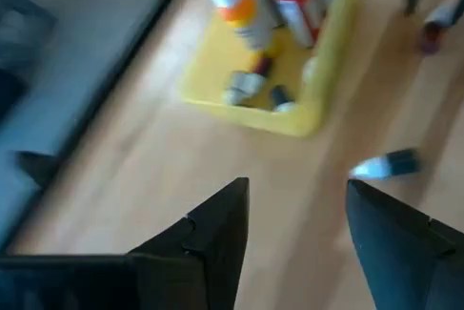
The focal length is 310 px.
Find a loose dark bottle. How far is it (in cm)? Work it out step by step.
Position in the image: (386, 165)
Endpoints: (349, 174), (419, 158)
Size in the image = √((419 - 349)² + (174 - 158)²) = 72 px
Actual size ≈ 5.7 cm
Depth = focal length · actual size / size in the image = 310 · 5.7 / 72 = 24.5 cm
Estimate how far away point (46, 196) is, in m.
0.407
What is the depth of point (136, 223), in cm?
34.2
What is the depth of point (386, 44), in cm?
30.6
